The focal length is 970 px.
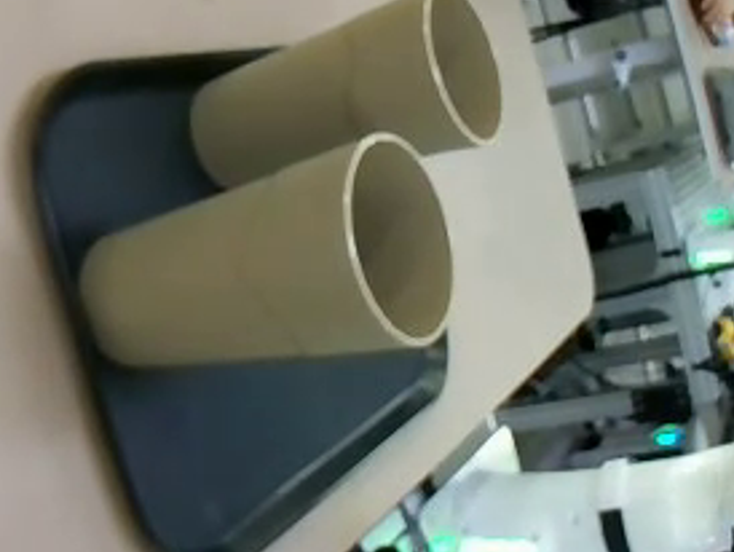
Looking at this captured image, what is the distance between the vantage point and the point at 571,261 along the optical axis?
0.924 meters

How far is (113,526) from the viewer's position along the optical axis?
1.354 feet

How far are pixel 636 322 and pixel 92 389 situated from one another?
2.284 meters

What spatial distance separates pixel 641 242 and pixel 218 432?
2.134 m

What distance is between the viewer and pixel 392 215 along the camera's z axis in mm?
385

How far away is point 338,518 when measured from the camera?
1.765ft

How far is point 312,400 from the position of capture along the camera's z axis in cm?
54.3

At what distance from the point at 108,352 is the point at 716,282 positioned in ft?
7.469

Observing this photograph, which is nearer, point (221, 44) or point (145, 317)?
point (145, 317)

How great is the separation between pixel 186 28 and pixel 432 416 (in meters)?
0.301

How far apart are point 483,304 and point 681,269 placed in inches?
71.33

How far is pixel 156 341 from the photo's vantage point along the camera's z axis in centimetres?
38.8

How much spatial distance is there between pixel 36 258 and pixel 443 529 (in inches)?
24.01

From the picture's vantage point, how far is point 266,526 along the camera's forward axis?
0.483m

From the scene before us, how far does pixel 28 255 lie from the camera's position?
1.314ft

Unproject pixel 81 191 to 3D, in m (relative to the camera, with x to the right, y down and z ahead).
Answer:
(-0.129, -0.037, 0.425)

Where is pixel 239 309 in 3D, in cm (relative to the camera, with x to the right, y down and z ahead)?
(-4.7, 1.3, 35.7)

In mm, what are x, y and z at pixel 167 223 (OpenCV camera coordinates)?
(-81, -21, 388)

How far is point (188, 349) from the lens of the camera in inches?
15.13
